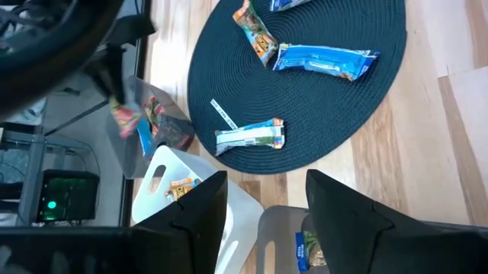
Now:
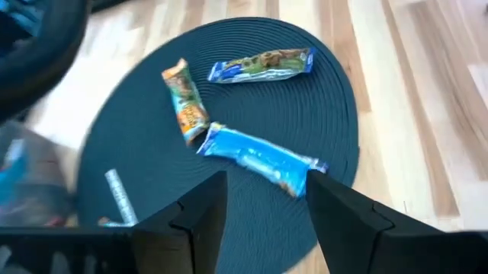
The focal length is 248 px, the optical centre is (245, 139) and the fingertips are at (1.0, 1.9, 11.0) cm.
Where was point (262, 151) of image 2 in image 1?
[323, 54]
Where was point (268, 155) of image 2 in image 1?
[328, 56]
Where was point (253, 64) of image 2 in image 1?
out of view
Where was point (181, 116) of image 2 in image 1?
[255, 46]
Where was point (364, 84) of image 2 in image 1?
out of view
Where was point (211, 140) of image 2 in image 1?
[282, 57]
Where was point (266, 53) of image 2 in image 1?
out of view
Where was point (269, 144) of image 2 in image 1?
[328, 48]
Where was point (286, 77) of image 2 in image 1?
out of view
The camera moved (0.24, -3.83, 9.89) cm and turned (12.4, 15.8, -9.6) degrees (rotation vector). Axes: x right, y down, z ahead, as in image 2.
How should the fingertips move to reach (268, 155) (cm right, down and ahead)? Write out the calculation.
Same point in image 1: (328, 56)
Lens distortion: small
Corrected for the turn = (328, 56) rotated by (-12.4, -15.8, 9.6) degrees = (262, 123)
Parallax in y = 123 - 155 = -32 px
Pixels from centre = 123 - 139 = -16 px
Depth = (focal length * move down - pixels from centre * move ahead) / parallax = (248 * (-3.83) - (-16) * 9.89) / (-32) = (-949.84 - (-158.24)) / (-32) = -791.6 / (-32) = 24.7 cm
Right of the camera = (x - centre x) * depth / focal length = (268 - 245) * 24.7 / 248 = 2.3 cm
Down from the camera = (y - centre y) * depth / focal length = (155 - 139) * 24.7 / 248 = 1.6 cm
From the fingertips = (right, down, depth) - fingertips = (2.3, 1.6, 24.7) - (1.0, 1.9, 11.0) = (1.3, -0.3, 13.7) cm
Between the fingers? no
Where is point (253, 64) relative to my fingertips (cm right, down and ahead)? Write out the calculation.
Same point in image 1: out of view, so can't triangulate
Depth by eye: about 29.3 cm
Right of the camera = (x - centre x) * depth / focal length = (253 - 245) * 29.3 / 248 = 0.9 cm
Down from the camera = (y - centre y) * depth / focal length = (64 - 139) * 29.3 / 248 = -8.9 cm
From the fingertips = (right, down, depth) - fingertips = (0.9, -8.9, 29.3) - (1.0, 1.9, 11.0) = (-0.1, -10.8, 18.3) cm
Between the fingers? no
